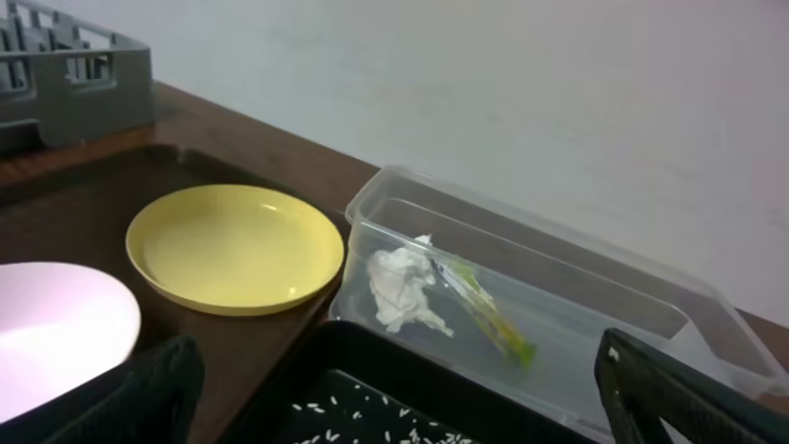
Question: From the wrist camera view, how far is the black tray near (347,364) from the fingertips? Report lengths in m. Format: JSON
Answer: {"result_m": 0.209}

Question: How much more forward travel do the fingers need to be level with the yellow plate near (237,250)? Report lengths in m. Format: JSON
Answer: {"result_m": 0.252}

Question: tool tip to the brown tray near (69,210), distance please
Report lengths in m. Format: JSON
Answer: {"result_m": 0.392}

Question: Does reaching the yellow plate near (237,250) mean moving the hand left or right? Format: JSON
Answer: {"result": "left"}

